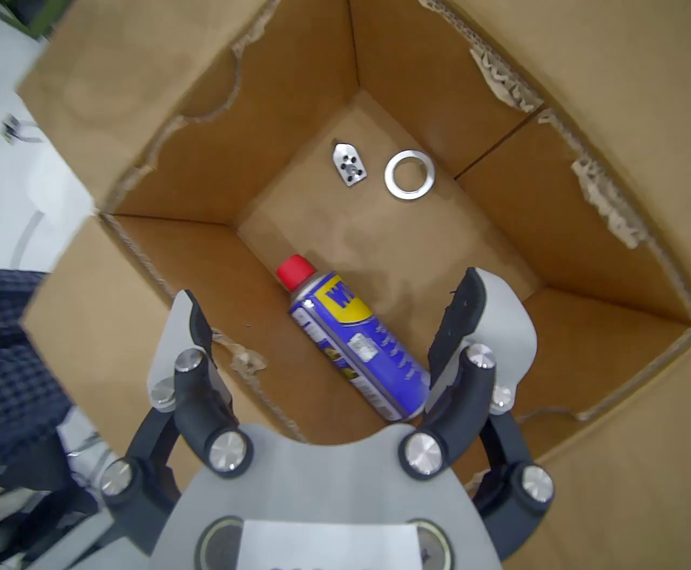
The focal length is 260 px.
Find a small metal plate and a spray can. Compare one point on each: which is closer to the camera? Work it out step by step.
Small metal plate: at (346, 159), depth ≈ 26.4 cm
Spray can: at (341, 325), depth ≈ 23.6 cm
Comparison: 23.6 < 26.4
Closer: spray can
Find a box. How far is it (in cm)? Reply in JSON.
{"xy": [200, 121], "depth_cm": 16.8}
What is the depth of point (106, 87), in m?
0.157
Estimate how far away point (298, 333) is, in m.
0.253
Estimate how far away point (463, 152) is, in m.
0.212
